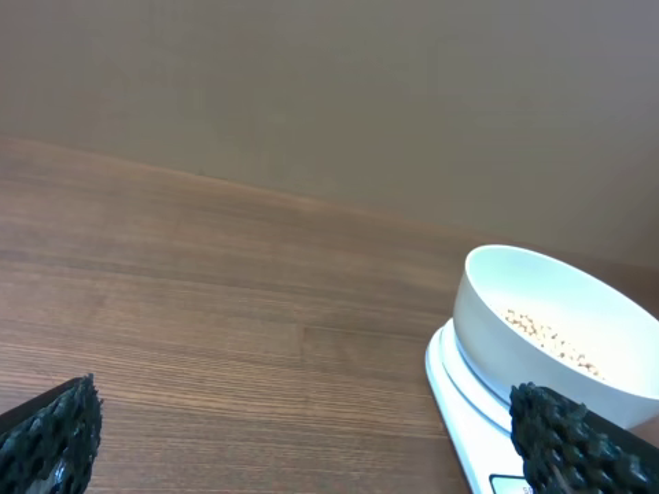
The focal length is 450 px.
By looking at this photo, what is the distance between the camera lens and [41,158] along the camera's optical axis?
1.671ft

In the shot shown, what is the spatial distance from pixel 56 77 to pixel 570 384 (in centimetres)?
59.8

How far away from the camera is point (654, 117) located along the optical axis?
2.070 ft

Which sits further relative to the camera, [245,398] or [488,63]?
[488,63]

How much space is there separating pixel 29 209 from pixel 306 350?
30.2cm

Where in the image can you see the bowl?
(563, 360)

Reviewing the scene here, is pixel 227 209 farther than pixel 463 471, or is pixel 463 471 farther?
pixel 227 209

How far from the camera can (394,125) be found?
59.3 cm

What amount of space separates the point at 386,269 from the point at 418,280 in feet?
0.125

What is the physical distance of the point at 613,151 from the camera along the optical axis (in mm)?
652

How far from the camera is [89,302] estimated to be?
1.110 feet

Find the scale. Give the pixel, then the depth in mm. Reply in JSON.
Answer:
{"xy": [456, 395], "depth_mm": 334}

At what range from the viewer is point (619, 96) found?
0.609 metres

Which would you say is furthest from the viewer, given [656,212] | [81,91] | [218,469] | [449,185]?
[656,212]

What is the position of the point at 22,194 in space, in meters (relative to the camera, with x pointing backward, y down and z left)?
(-0.437, -0.053, 0.310)

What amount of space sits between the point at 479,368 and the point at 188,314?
0.742 feet

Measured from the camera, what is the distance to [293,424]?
297mm

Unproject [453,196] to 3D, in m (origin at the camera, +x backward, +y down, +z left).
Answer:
(-0.660, -0.074, -0.182)

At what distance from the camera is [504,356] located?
0.292 metres
